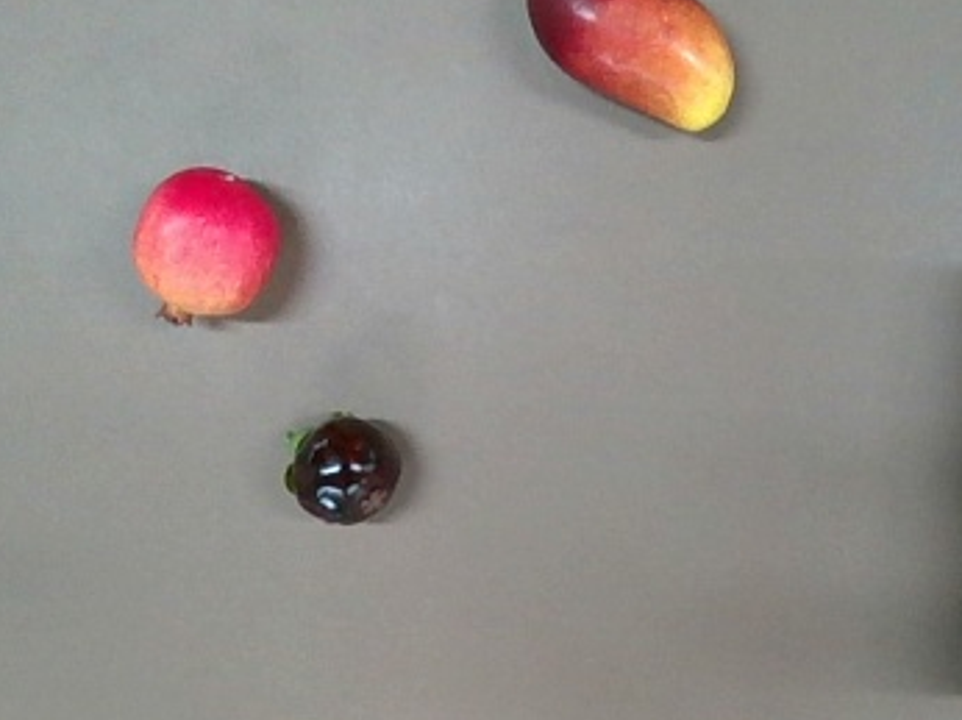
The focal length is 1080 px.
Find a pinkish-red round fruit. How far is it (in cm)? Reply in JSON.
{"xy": [207, 232], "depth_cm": 55.7}
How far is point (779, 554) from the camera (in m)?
0.637
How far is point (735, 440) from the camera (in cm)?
62.7
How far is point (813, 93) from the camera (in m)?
0.593
